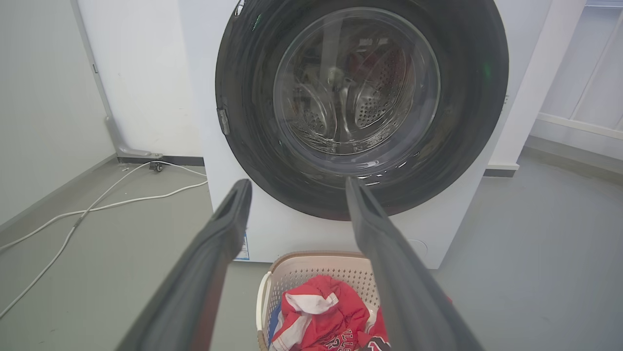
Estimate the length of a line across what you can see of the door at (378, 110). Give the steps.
Real size ≈ 48.9 cm
Edge pixels: (216, 110), (501, 110)
Apparent size = 501 − 216 = 285 px
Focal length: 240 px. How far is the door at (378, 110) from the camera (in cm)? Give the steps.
Depth = focal length × real size ÷ apparent size = 240 × 48.9 ÷ 285 = 41.2 cm
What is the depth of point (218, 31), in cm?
39.2
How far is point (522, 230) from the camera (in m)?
0.85
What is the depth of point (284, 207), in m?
0.56
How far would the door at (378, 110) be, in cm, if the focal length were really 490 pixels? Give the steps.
Depth = focal length × real size ÷ apparent size = 490 × 48.9 ÷ 285 = 84.1 cm
